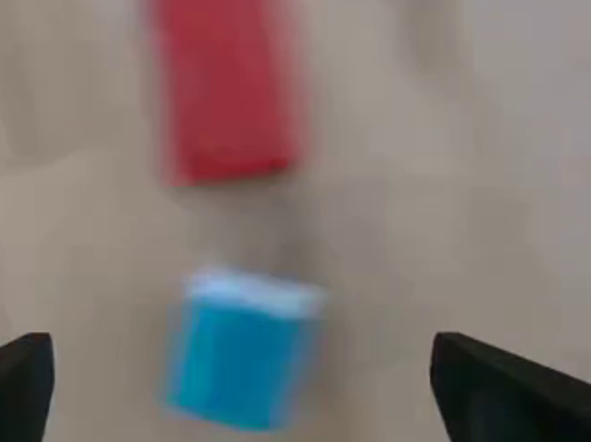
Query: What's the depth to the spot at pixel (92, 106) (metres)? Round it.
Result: Roughly 0.16 m.
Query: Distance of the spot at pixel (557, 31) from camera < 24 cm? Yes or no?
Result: yes
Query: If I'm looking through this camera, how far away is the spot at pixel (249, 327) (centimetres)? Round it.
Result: 13 cm, roughly.
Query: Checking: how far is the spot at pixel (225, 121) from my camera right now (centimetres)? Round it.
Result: Estimated at 14 cm.
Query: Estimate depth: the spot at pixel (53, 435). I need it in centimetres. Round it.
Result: Maybe 15 cm.
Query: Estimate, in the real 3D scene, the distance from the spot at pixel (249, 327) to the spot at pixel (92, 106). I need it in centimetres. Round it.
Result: It's about 8 cm.
